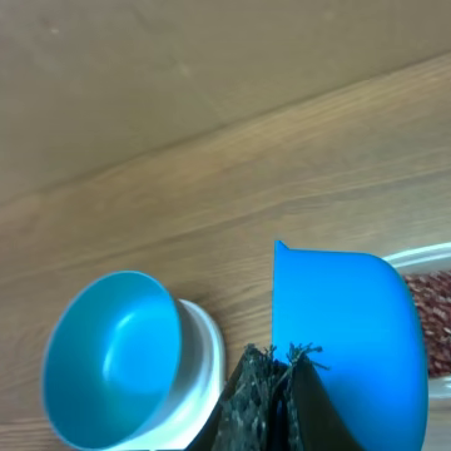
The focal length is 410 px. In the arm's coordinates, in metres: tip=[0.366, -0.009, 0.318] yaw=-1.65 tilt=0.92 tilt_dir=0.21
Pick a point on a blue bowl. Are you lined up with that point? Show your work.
Blue bowl: pixel (112, 356)
Going straight down, the gripper lands at: (409, 403)
Offset right in the image ≈ -0.320 m
Offset up in the image ≈ 0.049 m
Image right, in the arm's axes = (cos(yaw), sin(yaw)) = (cos(-1.65), sin(-1.65)) = (-0.079, -0.997)
Image up, in the arm's axes = (-sin(yaw), cos(yaw)) = (0.997, -0.079)
Move = offset right × image right + offset up × image up = -0.320 × (-0.079, -0.997) + 0.049 × (0.997, -0.079) = (0.074, 0.315) m
New position = tip + move = (0.366, -0.009) + (0.074, 0.315) = (0.440, 0.306) m
Length of the move = √(0.074² + 0.315²) = 0.324 m
Lined up (within 0.02 m)? 0.324 ≥ 0.02, so no
